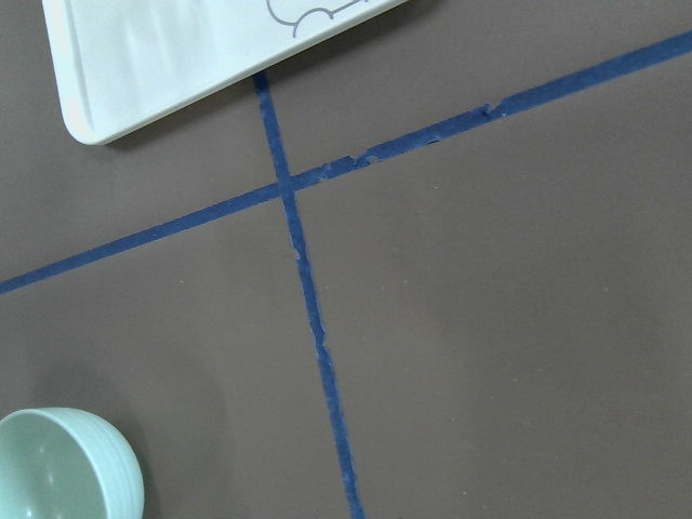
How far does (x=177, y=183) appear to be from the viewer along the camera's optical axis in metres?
0.36

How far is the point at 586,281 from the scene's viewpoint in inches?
10.04

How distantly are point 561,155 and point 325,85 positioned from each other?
145 mm

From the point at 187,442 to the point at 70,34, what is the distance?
32.8 centimetres

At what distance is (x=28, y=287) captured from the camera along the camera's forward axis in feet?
1.39

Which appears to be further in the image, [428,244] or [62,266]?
[62,266]

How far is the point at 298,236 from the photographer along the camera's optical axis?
320 mm

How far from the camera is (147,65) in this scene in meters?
0.36

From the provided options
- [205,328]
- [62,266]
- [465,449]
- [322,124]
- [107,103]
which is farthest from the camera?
[62,266]

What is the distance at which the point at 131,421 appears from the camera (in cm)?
38.0

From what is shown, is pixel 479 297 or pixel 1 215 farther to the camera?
pixel 1 215

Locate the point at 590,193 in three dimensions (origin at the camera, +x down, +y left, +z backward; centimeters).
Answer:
(-3.3, -12.3, -25.3)

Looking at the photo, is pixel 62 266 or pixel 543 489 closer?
pixel 543 489

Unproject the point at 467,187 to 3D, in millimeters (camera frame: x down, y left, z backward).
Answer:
(-39, -67, -277)

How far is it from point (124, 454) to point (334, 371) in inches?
6.47

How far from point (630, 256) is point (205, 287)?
0.26 meters

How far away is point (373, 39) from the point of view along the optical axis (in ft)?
0.97

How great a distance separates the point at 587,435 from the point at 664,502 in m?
0.04

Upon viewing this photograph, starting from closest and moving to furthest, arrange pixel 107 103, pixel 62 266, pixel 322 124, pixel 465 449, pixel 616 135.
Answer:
pixel 616 135 → pixel 465 449 → pixel 322 124 → pixel 107 103 → pixel 62 266

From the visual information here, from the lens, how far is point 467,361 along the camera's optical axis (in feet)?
0.92

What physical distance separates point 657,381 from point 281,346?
0.21 meters

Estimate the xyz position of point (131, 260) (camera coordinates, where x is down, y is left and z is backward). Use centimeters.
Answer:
(0.2, 16.3, -37.7)

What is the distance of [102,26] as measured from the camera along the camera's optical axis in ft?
1.25
